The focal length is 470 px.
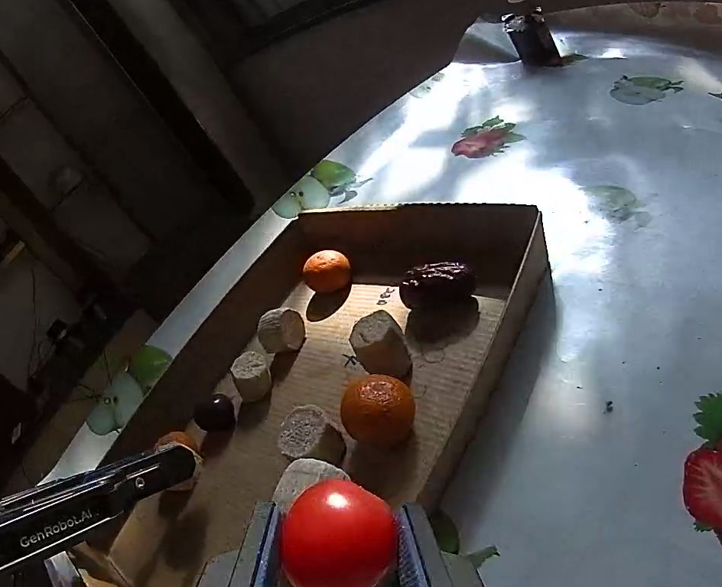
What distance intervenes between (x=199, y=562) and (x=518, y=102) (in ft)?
1.674

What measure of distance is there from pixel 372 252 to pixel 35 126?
6.127 ft

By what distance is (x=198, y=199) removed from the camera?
1965mm

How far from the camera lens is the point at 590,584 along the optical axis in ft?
0.441

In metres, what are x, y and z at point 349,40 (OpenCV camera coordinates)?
(-0.028, -0.909, 1.496)

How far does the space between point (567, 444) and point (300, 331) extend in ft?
0.602

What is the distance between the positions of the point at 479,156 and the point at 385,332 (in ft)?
0.803

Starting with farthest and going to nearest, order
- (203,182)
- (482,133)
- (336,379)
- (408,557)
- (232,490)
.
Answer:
(203,182), (482,133), (336,379), (232,490), (408,557)

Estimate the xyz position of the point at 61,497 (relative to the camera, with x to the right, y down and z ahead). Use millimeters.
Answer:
(-110, 69, 133)

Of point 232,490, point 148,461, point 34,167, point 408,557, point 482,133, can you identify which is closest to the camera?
point 408,557

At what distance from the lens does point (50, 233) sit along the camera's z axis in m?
1.641

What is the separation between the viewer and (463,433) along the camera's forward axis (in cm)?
18.8

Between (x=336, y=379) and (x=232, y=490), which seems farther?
(x=336, y=379)

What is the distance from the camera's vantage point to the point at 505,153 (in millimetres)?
390

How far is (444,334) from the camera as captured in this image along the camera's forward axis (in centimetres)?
26.0

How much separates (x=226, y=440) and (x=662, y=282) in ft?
0.897

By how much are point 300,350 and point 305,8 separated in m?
1.777

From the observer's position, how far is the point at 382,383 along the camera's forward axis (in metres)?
0.216

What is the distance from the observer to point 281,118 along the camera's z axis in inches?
77.68

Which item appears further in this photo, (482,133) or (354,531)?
(482,133)

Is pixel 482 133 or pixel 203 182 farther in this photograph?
pixel 203 182

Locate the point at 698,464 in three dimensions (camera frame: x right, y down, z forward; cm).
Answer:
(14.1, 6.1, 14.7)

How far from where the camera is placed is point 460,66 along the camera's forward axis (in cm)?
60.2
